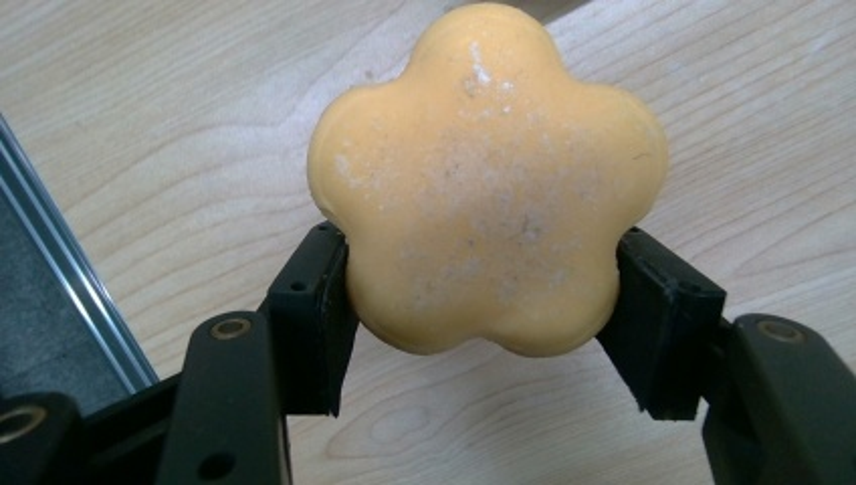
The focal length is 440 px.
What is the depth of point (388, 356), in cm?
16.4
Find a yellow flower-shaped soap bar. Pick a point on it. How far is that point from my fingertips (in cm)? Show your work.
Where the fingertips would meet: at (467, 250), depth ≈ 11.2 cm
Yellow flower-shaped soap bar: at (489, 162), depth ≈ 7.5 cm
Forward = object depth - fingertip depth = 7.5 - 11.2 = -3.7 cm
Right of the fingertips ≈ 0.1 cm
Down from the fingertips ≈ -1.6 cm
Distance = √(forward² + right² + down²) = √((-3.7)² + 0.1² + (-1.6)²) = 4.0 cm
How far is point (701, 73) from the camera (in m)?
0.14
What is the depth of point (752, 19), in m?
0.14
